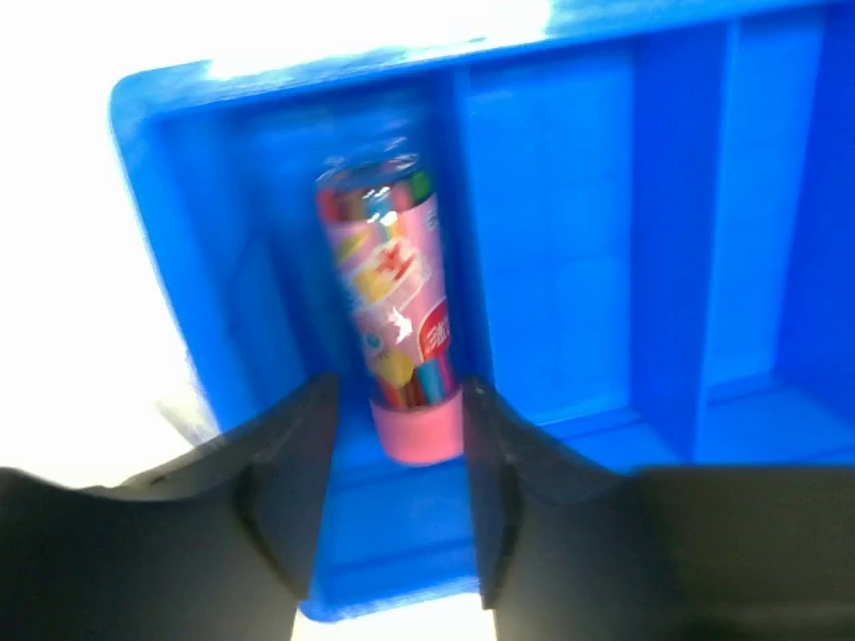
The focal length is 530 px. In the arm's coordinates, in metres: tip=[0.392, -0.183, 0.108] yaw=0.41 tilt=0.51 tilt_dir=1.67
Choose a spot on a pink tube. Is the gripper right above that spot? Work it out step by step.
Pink tube: pixel (386, 295)
Going straight down, the gripper lands at: (381, 318)
Offset right in the image ≈ 0.002 m
Offset up in the image ≈ 0.009 m
Image right, in the arm's axes = (cos(yaw), sin(yaw)) = (cos(0.41), sin(0.41)) = (0.917, 0.399)
Image up, in the arm's axes = (-sin(yaw), cos(yaw)) = (-0.399, 0.917)
Move = offset right * image right + offset up * image up = 0.002 * (0.917, 0.399) + 0.009 * (-0.399, 0.917) = (-0.002, 0.009) m
Target = tip + move = (0.392, -0.183) + (-0.002, 0.009) = (0.390, -0.174) m
Length of the move = sqrt((-0.002)^2 + 0.009^2) = 0.009 m
Lined up (within 0.02 m)? 0.009 < 0.02, so yes
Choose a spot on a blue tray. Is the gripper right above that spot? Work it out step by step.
Blue tray: pixel (147, 202)
Going straight down, the gripper lands at: (381, 318)
Offset right in the image ≈ -0.061 m
Offset up in the image ≈ 0.051 m
Image right, in the arm's axes = (cos(yaw), sin(yaw)) = (cos(0.41), sin(0.41)) = (0.917, 0.399)
Image up, in the arm's axes = (-sin(yaw), cos(yaw)) = (-0.399, 0.917)
Move = offset right * image right + offset up * image up = -0.061 * (0.917, 0.399) + 0.051 * (-0.399, 0.917) = (-0.076, 0.022) m
Target = tip + move = (0.392, -0.183) + (-0.076, 0.022) = (0.316, -0.161) m
Length of the move = sqrt((-0.076)^2 + 0.022^2) = 0.079 m
Lined up (within 0.02 m)? 0.079 >= 0.02, so no
